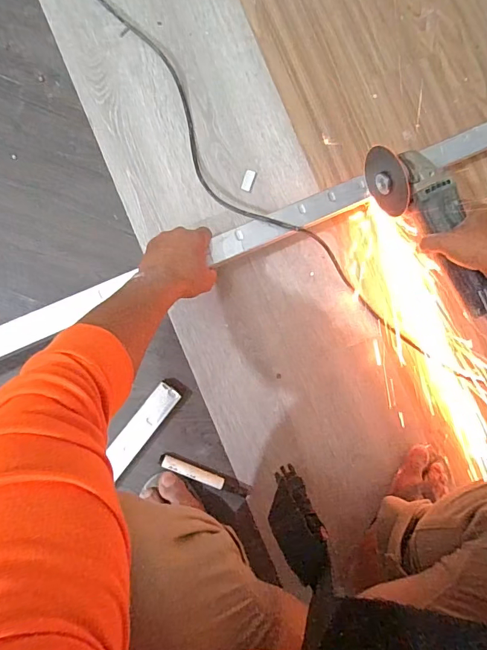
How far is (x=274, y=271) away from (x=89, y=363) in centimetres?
38.1

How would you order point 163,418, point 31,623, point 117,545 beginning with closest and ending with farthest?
point 31,623 < point 117,545 < point 163,418

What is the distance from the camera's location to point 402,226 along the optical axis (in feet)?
1.984

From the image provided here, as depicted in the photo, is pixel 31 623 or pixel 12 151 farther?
pixel 12 151

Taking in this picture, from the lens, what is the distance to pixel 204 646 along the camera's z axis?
0.269m

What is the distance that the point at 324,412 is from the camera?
0.657 m

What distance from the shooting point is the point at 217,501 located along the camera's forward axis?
64.0cm

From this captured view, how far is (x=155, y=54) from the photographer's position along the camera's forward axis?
2.112ft

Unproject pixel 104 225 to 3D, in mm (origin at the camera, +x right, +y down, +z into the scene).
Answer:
(-216, -156, 645)

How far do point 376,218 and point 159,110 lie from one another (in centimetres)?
38.4

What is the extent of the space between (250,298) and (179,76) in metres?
0.372

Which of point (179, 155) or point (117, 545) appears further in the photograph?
point (179, 155)

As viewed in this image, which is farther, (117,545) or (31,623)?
(117,545)

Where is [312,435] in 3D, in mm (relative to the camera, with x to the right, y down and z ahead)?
(111, 174, 652)

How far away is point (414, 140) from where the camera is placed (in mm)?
674

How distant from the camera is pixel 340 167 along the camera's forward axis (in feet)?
2.174

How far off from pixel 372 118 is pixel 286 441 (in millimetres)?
551

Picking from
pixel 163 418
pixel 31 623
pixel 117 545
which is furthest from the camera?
pixel 163 418

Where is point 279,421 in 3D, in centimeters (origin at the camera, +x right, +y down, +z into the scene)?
(5.7, 15.1, 65.0)

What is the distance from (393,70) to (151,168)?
0.441 metres

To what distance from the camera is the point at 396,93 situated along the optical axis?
67.7 cm

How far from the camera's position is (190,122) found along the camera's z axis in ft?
2.140

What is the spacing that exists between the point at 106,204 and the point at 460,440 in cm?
68.0
